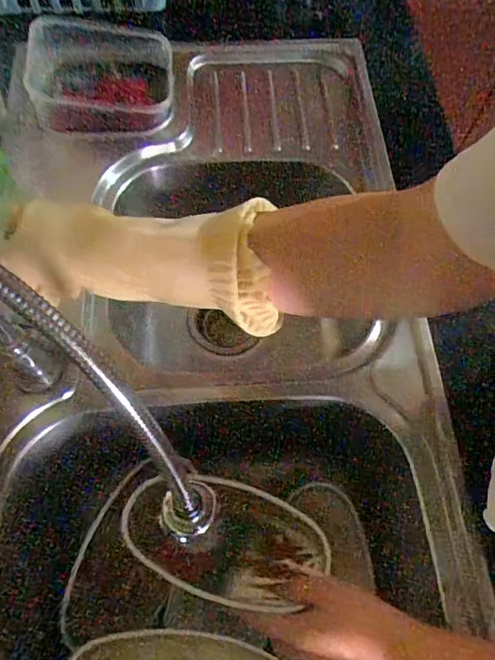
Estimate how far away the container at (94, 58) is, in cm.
62.5
